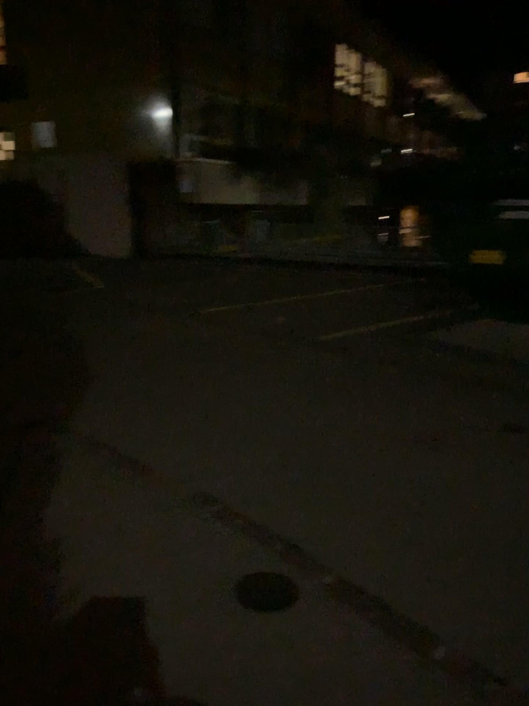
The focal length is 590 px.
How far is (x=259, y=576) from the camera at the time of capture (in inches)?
101

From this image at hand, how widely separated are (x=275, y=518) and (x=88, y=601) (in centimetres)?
105

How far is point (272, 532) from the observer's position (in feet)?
9.56

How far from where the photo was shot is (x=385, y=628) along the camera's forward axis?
7.42ft

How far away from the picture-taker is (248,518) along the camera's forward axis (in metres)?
3.04

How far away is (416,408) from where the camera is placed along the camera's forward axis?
4938 mm

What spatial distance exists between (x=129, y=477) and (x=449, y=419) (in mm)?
2579

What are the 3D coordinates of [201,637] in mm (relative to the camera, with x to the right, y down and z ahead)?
(-229, 1075, 2166)

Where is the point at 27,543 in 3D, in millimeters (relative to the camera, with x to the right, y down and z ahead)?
(-1100, 923, 2742)

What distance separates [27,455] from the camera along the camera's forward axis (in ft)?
12.5

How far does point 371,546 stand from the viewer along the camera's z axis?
2.82 meters

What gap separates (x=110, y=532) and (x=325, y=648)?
122 centimetres

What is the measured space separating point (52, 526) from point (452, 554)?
1.93 metres

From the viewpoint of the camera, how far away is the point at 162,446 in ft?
13.0

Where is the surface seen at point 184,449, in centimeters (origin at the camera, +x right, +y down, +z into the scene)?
(-53, 70, 393)

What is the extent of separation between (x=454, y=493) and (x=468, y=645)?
126cm

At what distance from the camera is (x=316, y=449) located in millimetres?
3979
